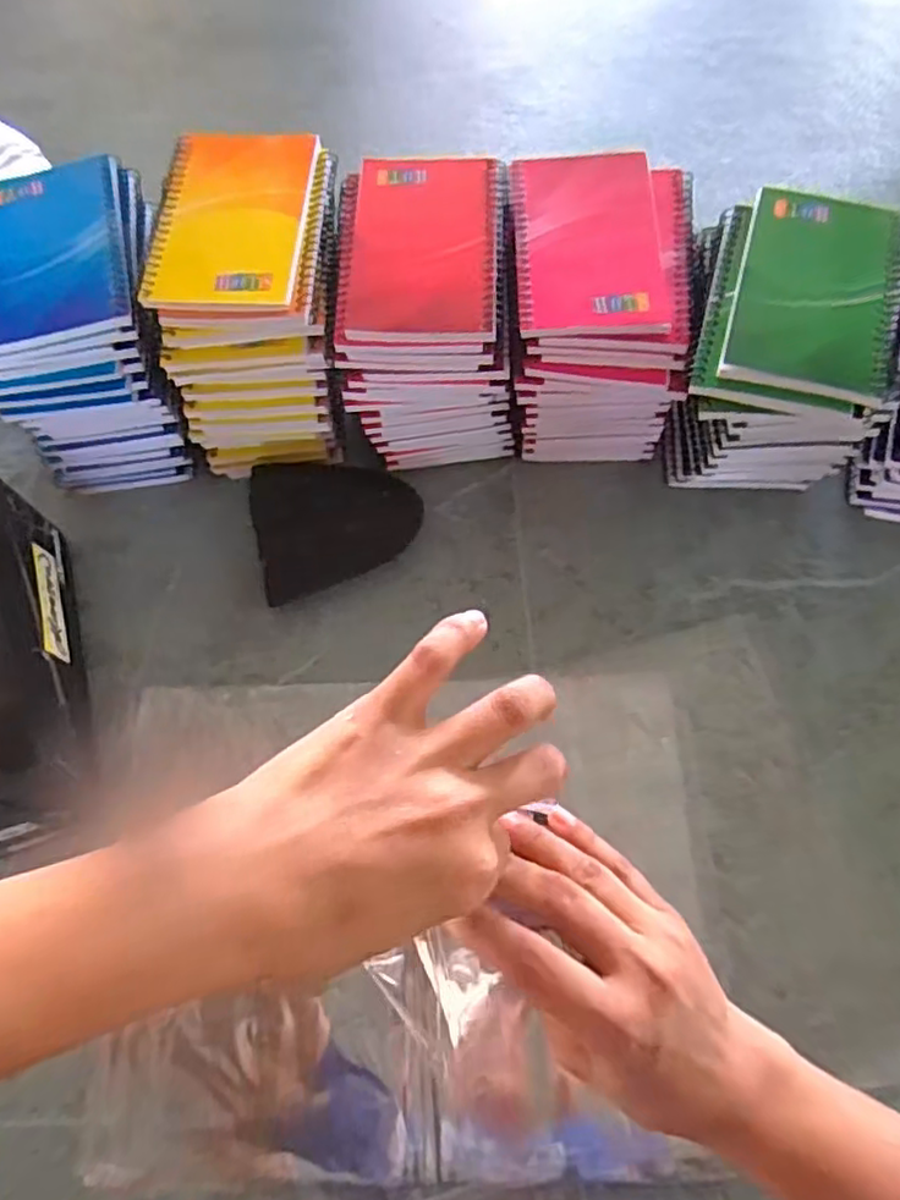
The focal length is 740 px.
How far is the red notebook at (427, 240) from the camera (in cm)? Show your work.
Endpoints: (417, 158), (417, 344)
Physical size: about 10.5 cm
Size in pixels = 344 - 158 = 186 px
Depth = focal length * physical size / size in pixels = 740 * 10.5 / 186 = 41.8 cm
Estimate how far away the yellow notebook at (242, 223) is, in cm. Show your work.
Endpoints: (142, 304), (318, 137)
Physical size: about 13.6 cm
Size in pixels = sqrt((318 - 142)^2 + (304 - 137)^2) = 243 px
Depth = focal length * physical size / size in pixels = 740 * 13.6 / 243 = 41.4 cm
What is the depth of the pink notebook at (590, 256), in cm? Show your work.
Endpoints: (590, 154), (590, 337)
Physical size: about 10.4 cm
Size in pixels = 337 - 154 = 183 px
Depth = focal length * physical size / size in pixels = 740 * 10.4 / 183 = 42.1 cm
